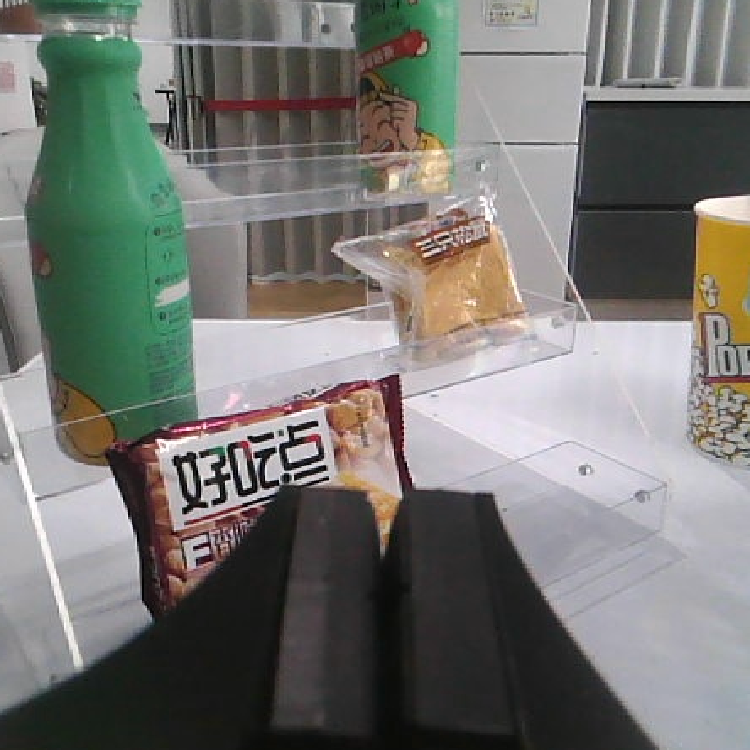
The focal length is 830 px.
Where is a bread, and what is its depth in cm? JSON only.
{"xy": [456, 282], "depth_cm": 48.9}
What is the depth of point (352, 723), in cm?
7.1
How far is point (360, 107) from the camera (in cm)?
52.5
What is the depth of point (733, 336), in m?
0.575
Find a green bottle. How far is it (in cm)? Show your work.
Location: (107, 247)
Opposite edges: (27, 232), (183, 216)
Span in the image = √((183 - 27)² + (232 - 216)²) = 157 px
True span ≈ 6.3 cm
Depth = focal length · true span / span in the image = 830 · 6.3 / 157 = 33.3 cm
